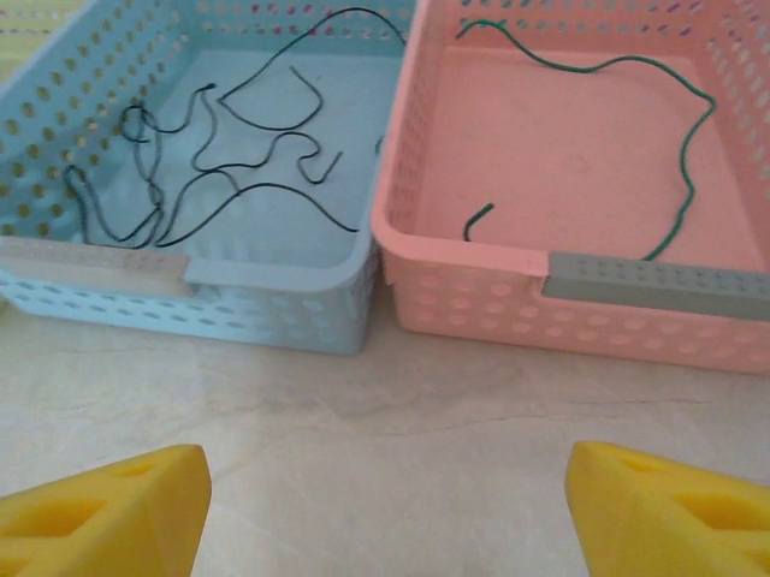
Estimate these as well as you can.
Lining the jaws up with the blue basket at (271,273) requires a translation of 1.6 in left and 0.1 in up.
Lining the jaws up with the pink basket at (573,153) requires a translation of 4.9 in right and 0.7 in up.
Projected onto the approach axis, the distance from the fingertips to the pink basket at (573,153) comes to 9.8 in.
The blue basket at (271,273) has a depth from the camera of 6.6 in.
